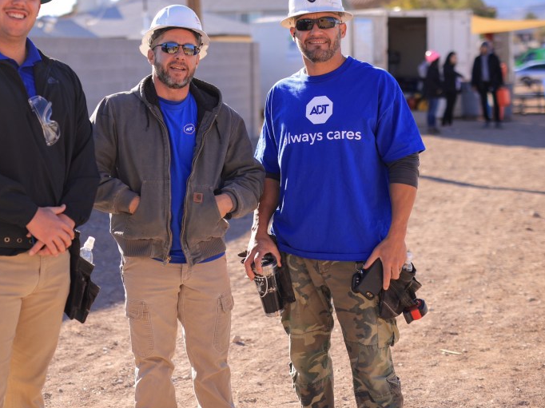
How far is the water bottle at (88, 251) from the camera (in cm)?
346.3
